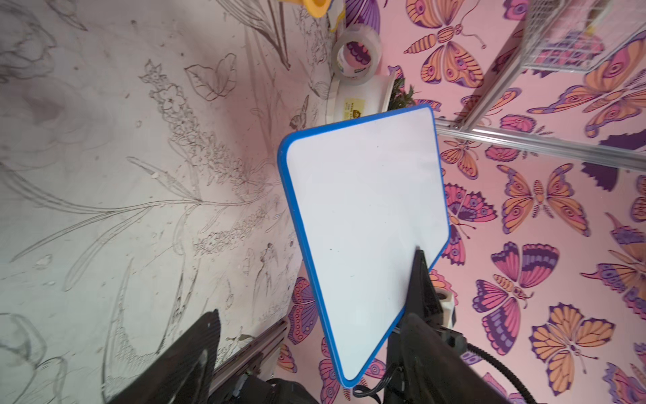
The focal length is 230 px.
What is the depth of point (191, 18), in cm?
17.2
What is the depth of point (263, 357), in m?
0.516
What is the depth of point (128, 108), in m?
0.146
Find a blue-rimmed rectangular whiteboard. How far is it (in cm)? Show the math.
Position in the image: (360, 169)
Edges: (351, 120), (395, 324)
Apparent size = sqrt((395 - 351)^2 + (324 - 120)^2) = 209 px
Actual size ≈ 21.3 cm
Distance from the camera = focal length * actual size / apparent size = 230 * 21.3 / 209 = 23.4 cm
